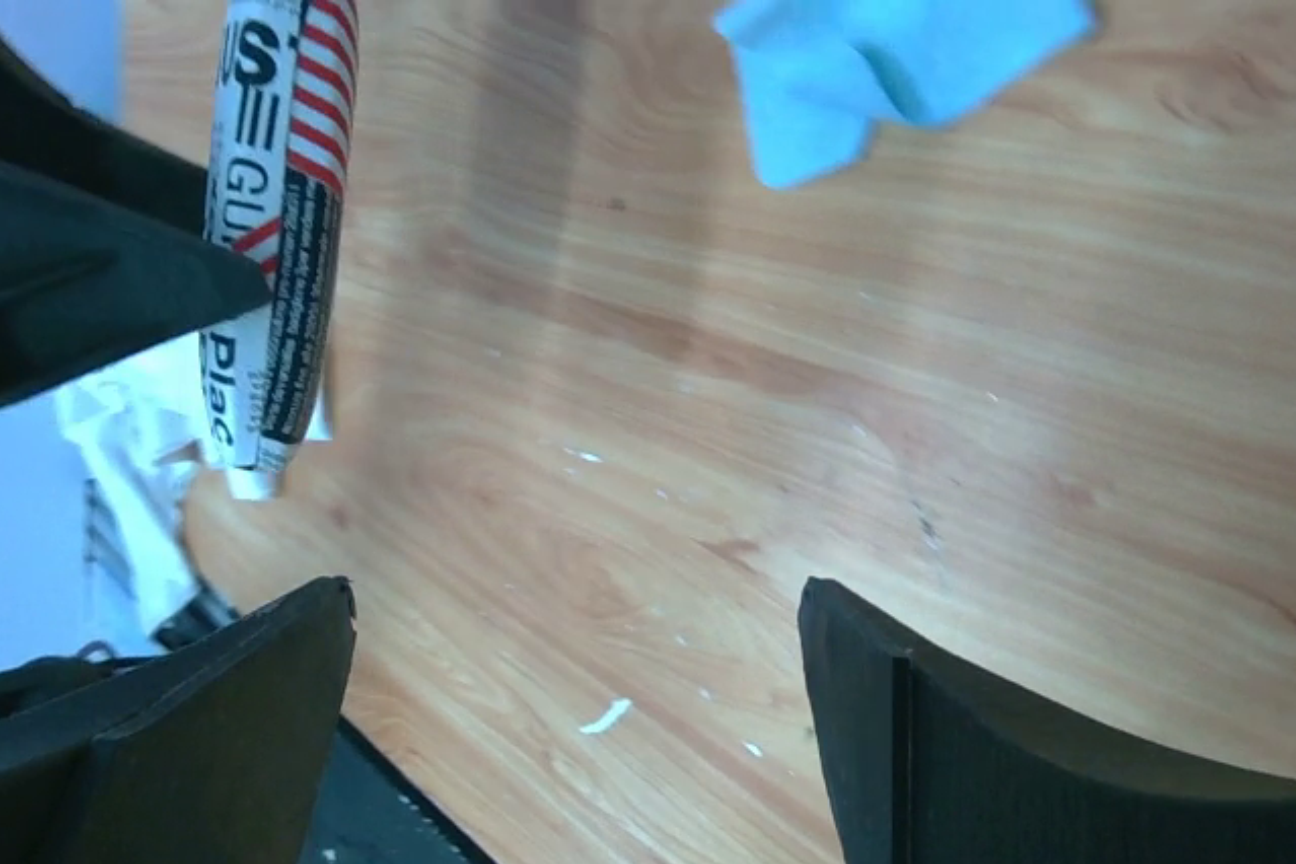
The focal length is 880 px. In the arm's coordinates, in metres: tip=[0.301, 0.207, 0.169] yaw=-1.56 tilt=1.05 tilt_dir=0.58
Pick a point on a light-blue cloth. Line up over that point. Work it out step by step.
Light-blue cloth: at (846, 61)
Spot straight below the gripper: (932, 531)
Offset right in the image ≈ -0.019 m
Offset up in the image ≈ 0.134 m
Image right, in the arm's axes = (cos(yaw), sin(yaw)) = (cos(-1.56), sin(-1.56)) = (0.011, -1.000)
Image up, in the arm's axes = (-sin(yaw), cos(yaw)) = (1.000, 0.011)
Move = offset right × image right + offset up × image up = -0.019 × (0.011, -1.000) + 0.134 × (1.000, 0.011) = (0.134, 0.020) m
New position = tip + move = (0.301, 0.207) + (0.134, 0.020) = (0.435, 0.227) m
Distance to move = √(0.134² + 0.020²) = 0.135 m
Lined up before the move (within 0.02 m)? 0.135 ≥ 0.02, so no
